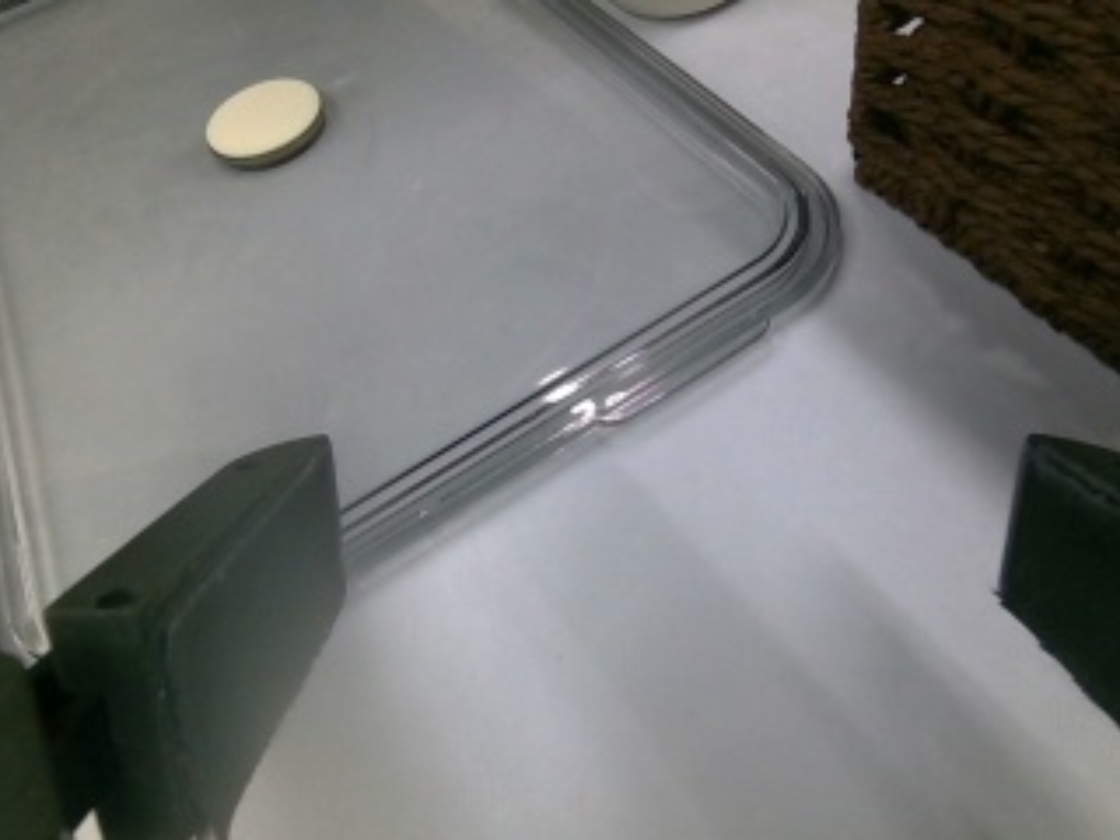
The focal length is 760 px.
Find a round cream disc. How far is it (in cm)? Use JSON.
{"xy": [264, 131], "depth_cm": 22.1}
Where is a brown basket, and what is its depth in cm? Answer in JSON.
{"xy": [1104, 138], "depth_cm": 12.3}
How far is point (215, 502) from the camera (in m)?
0.074
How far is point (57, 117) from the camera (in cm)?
25.2
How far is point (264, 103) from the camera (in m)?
0.228
